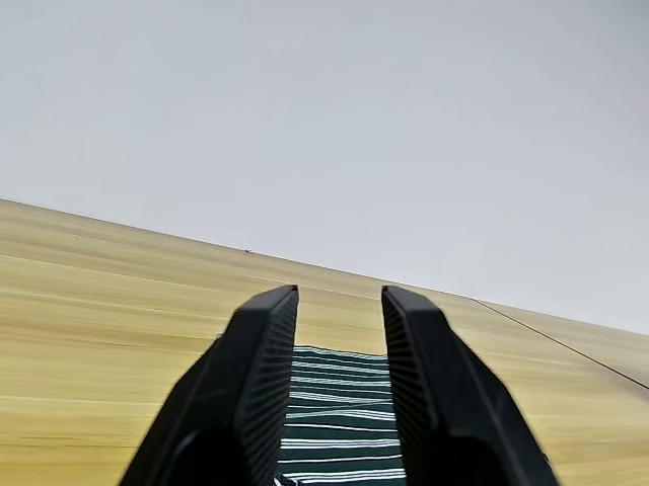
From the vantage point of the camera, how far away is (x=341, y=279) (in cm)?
81.9

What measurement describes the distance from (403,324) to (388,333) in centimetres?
1.4

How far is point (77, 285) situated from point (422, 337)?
50.0 centimetres

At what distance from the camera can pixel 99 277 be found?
0.45m

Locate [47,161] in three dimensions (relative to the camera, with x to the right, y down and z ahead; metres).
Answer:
(-0.611, -0.222, 0.660)

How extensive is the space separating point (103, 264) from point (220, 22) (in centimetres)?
55.3

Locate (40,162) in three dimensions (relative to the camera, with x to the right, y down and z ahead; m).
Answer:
(-0.624, -0.219, 0.657)

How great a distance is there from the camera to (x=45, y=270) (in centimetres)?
42.3

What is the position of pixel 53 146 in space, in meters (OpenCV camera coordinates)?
(-0.592, -0.253, 0.654)

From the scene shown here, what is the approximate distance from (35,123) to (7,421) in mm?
700

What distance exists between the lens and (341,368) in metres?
0.40

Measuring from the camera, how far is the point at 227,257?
71.8 cm

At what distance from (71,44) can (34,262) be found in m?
0.48

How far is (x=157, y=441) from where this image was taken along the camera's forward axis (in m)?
0.05

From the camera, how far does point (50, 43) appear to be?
591mm

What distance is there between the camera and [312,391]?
13.39 inches

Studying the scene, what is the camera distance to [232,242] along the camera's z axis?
80.7 cm
